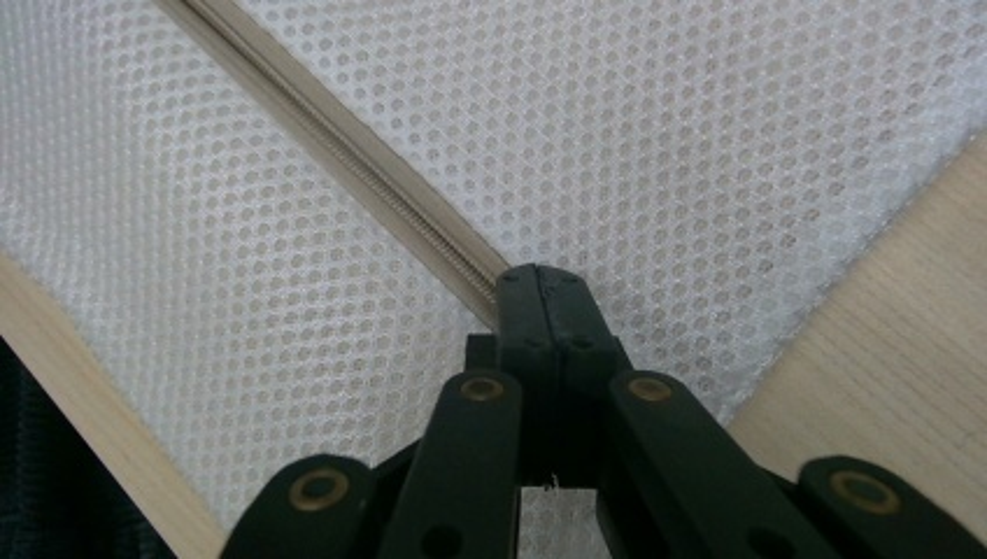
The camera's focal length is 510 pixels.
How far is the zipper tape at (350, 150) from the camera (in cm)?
12.3
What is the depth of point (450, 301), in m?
0.100
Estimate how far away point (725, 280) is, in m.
0.105
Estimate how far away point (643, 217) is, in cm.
10.7
